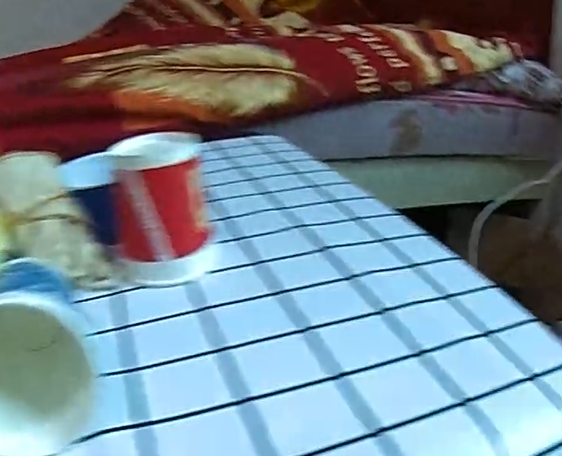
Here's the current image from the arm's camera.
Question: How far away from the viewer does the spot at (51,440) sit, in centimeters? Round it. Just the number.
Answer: 18

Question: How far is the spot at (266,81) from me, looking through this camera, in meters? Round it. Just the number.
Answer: 0.67

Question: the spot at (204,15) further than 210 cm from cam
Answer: no

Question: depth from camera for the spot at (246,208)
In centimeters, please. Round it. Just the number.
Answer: 40

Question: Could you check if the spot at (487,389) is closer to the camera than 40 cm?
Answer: yes

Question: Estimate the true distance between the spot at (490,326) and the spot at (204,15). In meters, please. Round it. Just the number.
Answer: 1.41

